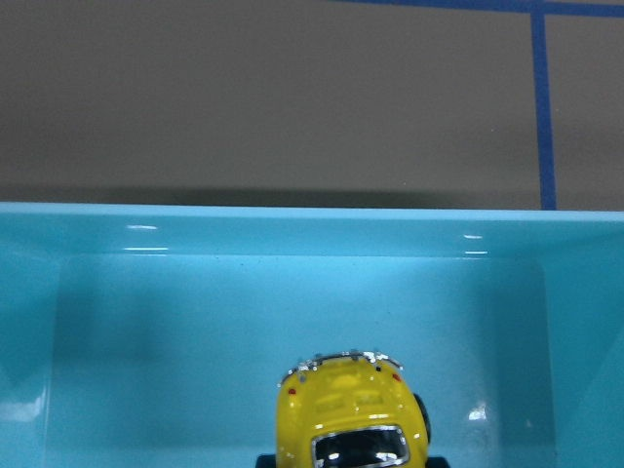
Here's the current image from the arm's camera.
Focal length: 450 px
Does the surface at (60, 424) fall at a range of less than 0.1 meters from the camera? No
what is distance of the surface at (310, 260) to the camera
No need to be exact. ~0.28 meters
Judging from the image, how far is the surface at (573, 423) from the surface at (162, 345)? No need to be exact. ~0.24 meters
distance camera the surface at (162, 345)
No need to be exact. ~0.27 meters
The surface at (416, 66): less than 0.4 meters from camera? Yes
